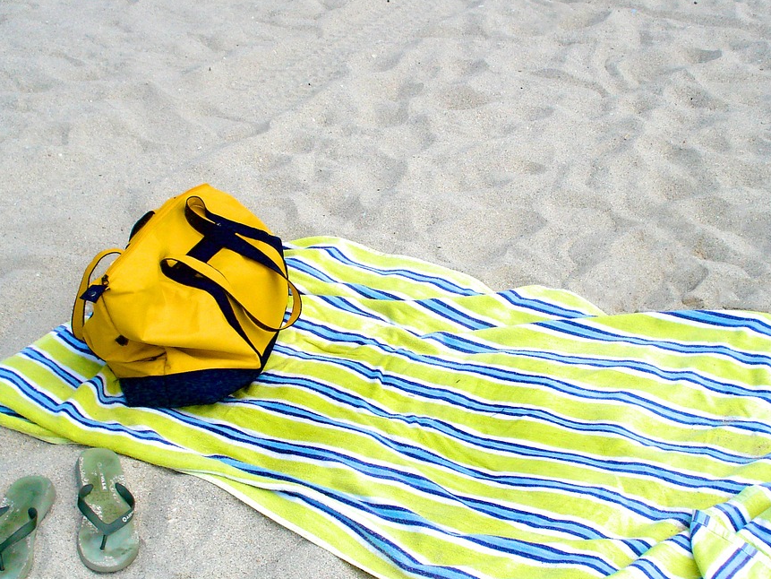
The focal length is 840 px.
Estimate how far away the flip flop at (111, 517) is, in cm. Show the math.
Edge pixels: (106, 448), (106, 572)
Actual span ≈ 28.4 cm
Span in pixels = 572 - 448 = 124 px
Distance = focal length × actual span / span in pixels = 840 × 28.4 / 124 = 192.4 cm
